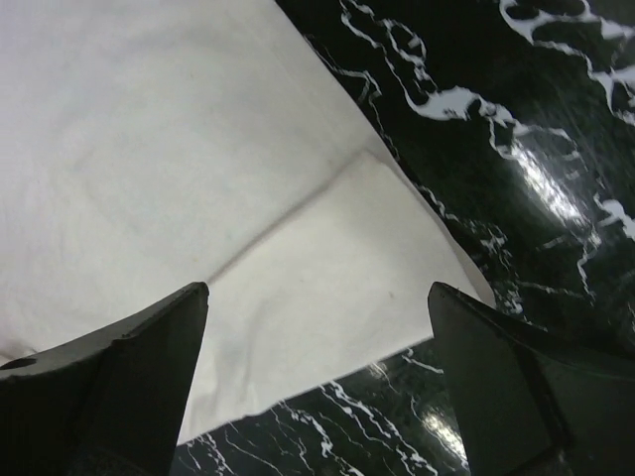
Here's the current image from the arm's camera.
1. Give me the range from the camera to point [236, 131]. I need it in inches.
About 9.5in.
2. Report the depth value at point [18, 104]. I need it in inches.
About 11.3in.
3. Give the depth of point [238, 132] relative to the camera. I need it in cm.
About 24.1cm.
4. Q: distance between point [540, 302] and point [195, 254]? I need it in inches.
About 9.3in.
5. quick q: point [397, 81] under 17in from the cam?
Yep.
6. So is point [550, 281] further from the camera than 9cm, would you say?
Yep.
